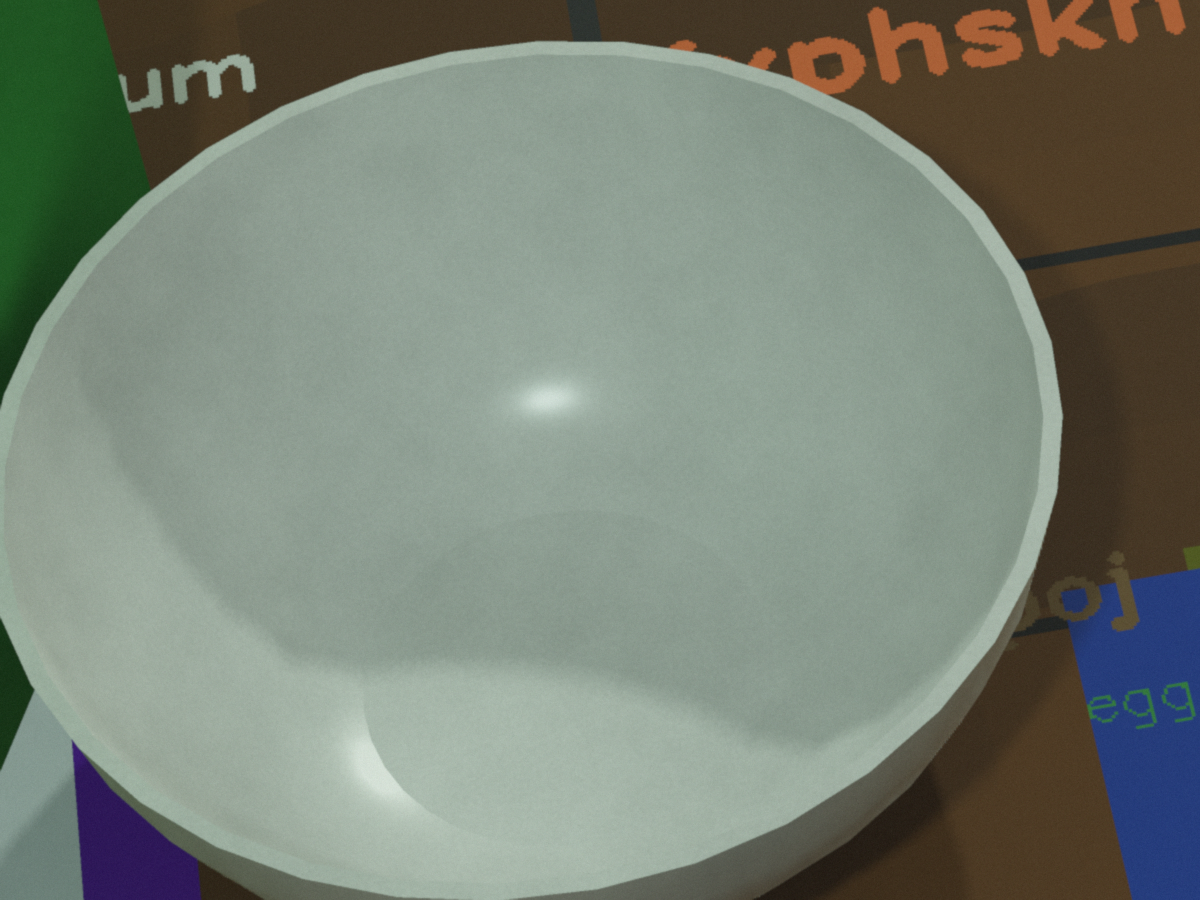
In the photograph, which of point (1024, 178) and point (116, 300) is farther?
point (1024, 178)

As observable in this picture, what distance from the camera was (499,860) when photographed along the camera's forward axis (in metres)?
0.813

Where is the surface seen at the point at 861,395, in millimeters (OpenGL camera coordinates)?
(44, 9, -839)

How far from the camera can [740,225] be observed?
0.846m

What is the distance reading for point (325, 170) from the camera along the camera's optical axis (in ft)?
2.769

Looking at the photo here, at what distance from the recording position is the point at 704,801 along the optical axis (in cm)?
81.7

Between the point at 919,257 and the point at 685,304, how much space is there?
5.2 cm

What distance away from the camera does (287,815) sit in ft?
2.667

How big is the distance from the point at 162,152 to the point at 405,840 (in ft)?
0.557

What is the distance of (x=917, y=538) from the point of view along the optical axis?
824 mm

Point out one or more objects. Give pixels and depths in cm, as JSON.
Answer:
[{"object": "bowl", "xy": [529, 482], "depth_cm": 86.0}]

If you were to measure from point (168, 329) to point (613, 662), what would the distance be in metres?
0.094

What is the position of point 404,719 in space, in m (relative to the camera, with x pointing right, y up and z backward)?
(-0.033, -0.045, -0.834)

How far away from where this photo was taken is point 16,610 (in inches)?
30.59

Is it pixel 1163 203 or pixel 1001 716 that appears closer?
pixel 1001 716

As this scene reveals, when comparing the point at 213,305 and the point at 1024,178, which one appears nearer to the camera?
the point at 213,305

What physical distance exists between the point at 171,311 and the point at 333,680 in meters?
0.068

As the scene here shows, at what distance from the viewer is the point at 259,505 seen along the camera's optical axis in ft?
2.783
